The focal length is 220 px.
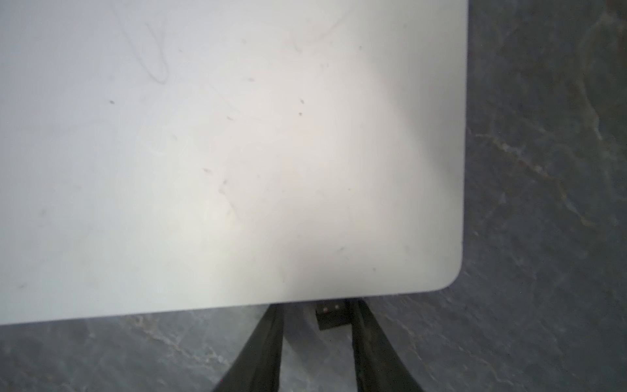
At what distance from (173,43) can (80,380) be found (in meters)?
0.14

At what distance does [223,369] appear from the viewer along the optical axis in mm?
99

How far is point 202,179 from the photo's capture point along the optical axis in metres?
0.08

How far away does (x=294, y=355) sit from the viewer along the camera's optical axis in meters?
0.10

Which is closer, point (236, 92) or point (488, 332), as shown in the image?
point (236, 92)

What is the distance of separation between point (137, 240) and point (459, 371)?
0.477 feet

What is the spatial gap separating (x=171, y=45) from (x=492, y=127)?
0.383 feet

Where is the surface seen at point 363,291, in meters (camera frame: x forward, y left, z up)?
(0.083, -0.018, -0.036)

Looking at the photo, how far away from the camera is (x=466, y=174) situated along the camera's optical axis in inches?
3.43

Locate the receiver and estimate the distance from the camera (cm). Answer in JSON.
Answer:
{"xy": [330, 317], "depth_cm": 9.2}

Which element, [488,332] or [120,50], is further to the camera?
[488,332]

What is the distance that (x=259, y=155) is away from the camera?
0.08 meters

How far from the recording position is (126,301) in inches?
3.23

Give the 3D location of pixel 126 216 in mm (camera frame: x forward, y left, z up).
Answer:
(79, 68, -9)

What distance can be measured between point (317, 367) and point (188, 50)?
128mm

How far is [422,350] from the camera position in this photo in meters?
0.10

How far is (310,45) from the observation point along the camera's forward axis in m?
0.07
